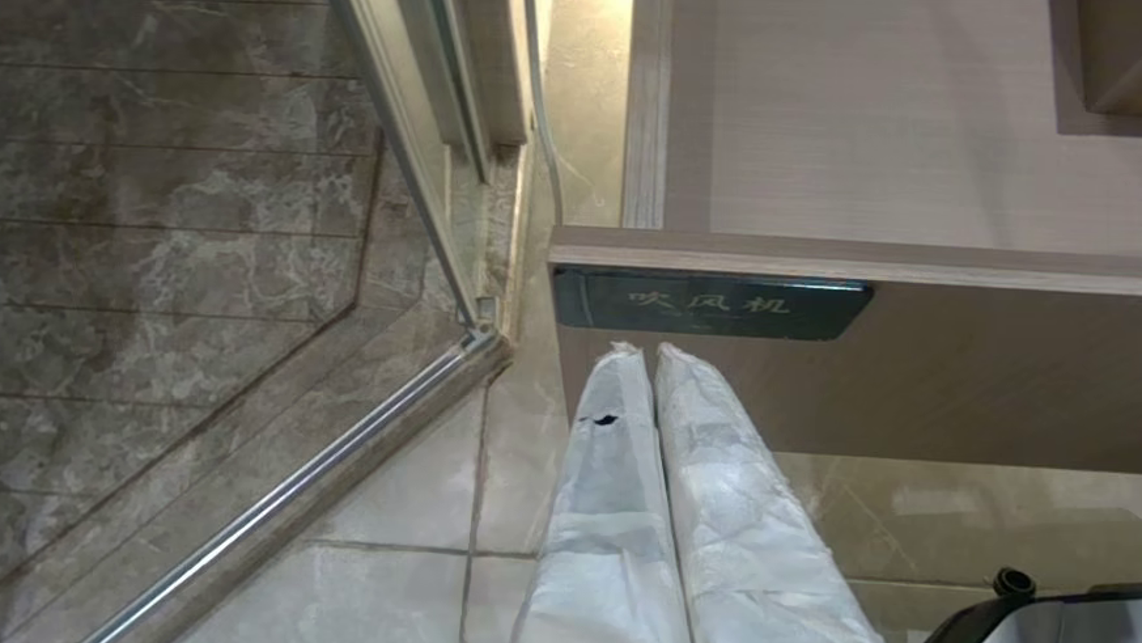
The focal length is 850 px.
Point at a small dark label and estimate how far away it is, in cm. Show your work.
Location: (713, 303)
Edges: (553, 295), (859, 313)
Apparent size = √((859 − 553)² + (313 − 295)²) = 307 px
Actual size ≈ 9.7 cm
Depth = focal length × actual size / apparent size = 850 × 9.7 / 307 = 26.9 cm
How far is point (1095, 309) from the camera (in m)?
0.259
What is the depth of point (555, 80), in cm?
70.7
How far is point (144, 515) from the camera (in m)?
0.595
